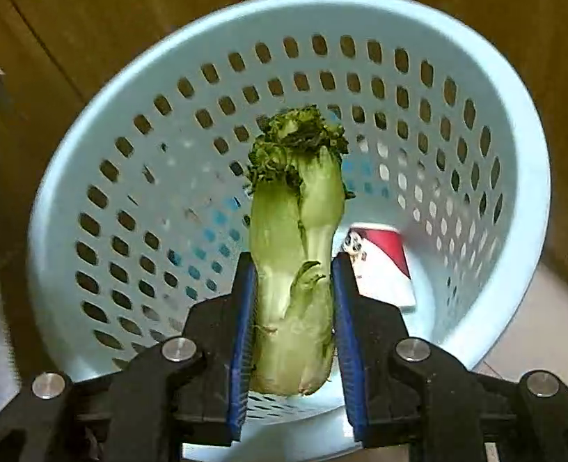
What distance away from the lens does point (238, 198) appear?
0.377 meters

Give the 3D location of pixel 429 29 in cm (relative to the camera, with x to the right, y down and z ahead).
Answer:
(8.1, -11.0, 21.0)

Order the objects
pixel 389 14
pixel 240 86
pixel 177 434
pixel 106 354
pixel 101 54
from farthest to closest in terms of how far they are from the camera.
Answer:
1. pixel 101 54
2. pixel 240 86
3. pixel 389 14
4. pixel 106 354
5. pixel 177 434

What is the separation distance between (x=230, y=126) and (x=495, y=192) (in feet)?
0.693

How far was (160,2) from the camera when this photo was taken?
1.598ft

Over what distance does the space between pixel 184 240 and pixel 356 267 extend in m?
0.154

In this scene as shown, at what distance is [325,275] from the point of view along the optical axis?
11.3cm

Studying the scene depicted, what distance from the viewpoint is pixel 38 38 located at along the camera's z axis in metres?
0.422

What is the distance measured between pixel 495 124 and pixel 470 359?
0.381ft

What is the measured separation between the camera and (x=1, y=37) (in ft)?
1.279

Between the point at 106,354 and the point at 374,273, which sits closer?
the point at 106,354

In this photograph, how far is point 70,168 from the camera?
243mm

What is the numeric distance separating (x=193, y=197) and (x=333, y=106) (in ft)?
0.439

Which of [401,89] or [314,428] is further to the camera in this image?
[401,89]

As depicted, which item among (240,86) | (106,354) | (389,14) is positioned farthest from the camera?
(240,86)

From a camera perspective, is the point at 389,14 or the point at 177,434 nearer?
the point at 177,434

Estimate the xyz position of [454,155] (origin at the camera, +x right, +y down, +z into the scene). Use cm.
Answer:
(10.8, -4.6, 25.5)

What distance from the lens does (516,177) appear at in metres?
0.154

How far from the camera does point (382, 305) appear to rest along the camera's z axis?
10.0cm

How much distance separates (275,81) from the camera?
1.011 feet

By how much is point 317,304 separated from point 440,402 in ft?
0.163

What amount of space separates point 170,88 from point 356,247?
0.214 metres

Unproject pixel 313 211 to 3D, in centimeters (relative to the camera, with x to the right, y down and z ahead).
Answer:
(0.8, -0.5, 11.3)
